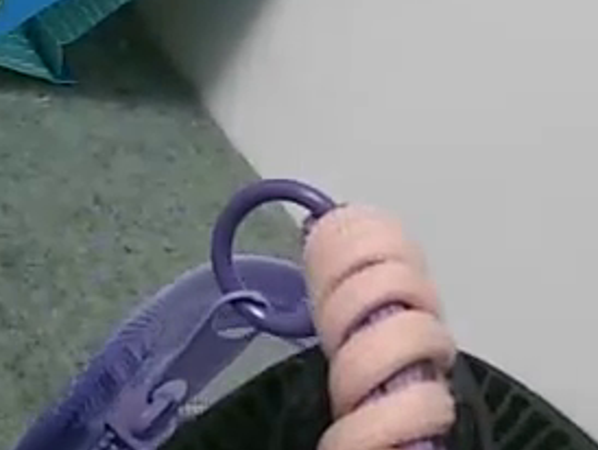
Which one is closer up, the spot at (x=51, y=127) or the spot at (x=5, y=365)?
the spot at (x=5, y=365)
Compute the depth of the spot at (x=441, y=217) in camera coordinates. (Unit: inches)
about 22.1 inches
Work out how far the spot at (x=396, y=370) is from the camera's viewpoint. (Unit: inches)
about 4.4 inches
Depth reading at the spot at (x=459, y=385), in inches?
about 4.6 inches
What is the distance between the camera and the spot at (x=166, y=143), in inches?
about 24.3 inches
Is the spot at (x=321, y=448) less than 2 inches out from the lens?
no
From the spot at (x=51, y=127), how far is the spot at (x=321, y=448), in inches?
about 19.3 inches
